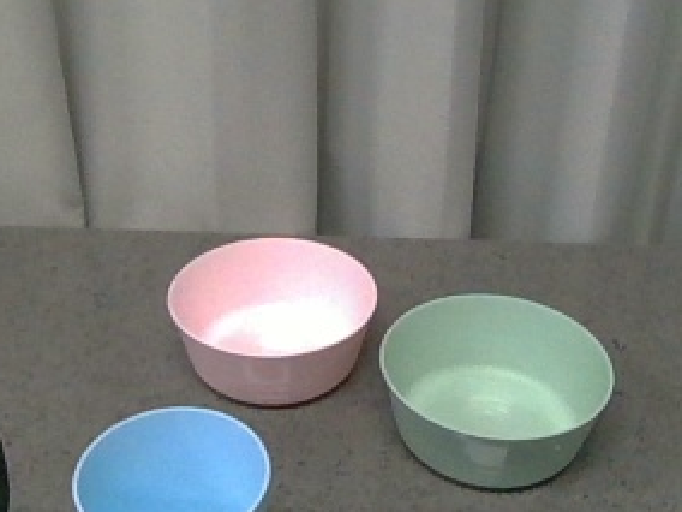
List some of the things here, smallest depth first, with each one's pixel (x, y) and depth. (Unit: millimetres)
1. green bowl: [486, 390], 543 mm
2. pink bowl: [260, 320], 604 mm

